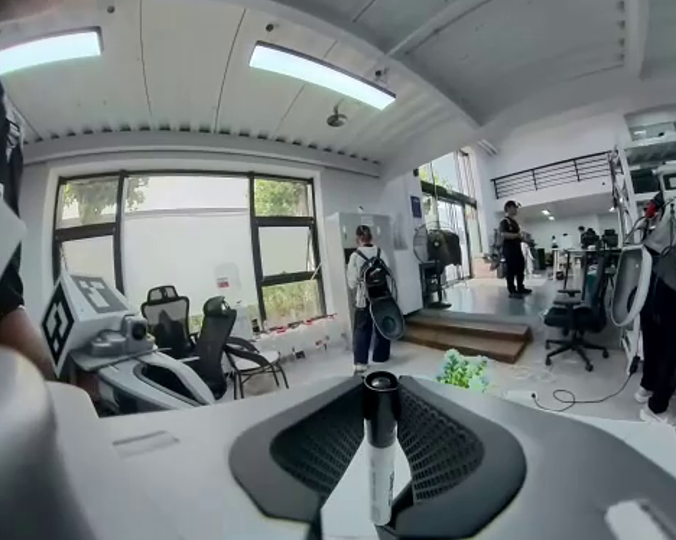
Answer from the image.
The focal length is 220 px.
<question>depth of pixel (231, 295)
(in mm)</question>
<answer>Pixel (231, 295) sits about 2303 mm away.</answer>
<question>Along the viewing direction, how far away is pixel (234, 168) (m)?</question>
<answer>Roughly 2.762 m.</answer>
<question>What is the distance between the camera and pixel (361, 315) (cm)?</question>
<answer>It's 214.6 cm away.</answer>
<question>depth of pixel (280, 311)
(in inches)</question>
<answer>I'd say 122.9 in.</answer>
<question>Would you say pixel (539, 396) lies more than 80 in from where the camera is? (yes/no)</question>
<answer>No</answer>
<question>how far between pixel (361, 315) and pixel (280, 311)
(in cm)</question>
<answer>That's roughly 144.3 cm.</answer>
